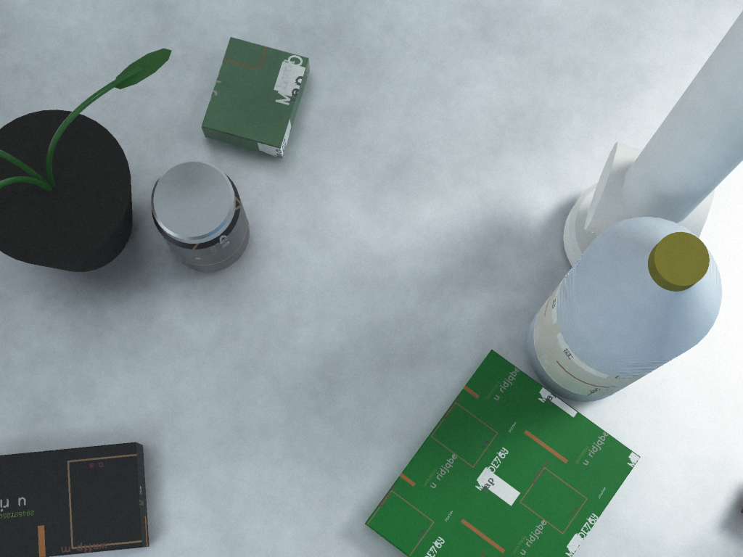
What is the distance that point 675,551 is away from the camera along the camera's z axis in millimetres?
955

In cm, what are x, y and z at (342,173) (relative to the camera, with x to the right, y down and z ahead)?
(-2.3, -8.4, 101.4)

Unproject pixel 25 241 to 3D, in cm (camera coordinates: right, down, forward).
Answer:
(-24.6, -2.6, 89.3)

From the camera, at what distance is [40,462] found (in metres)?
0.93

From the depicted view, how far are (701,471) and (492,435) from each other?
0.548ft

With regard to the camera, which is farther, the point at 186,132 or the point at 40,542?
the point at 186,132

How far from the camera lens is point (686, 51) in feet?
3.40

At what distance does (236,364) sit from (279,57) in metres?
0.25

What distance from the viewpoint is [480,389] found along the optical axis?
37.47 inches

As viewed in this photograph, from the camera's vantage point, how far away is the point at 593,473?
3.082 ft

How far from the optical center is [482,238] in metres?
1.00

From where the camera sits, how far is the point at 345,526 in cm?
95.6

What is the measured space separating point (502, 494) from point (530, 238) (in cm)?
20.6

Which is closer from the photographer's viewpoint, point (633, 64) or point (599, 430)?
point (599, 430)

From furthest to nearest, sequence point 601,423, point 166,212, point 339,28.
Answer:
point 339,28 → point 601,423 → point 166,212

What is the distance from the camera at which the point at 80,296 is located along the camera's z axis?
99.1 centimetres

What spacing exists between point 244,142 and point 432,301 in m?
0.20
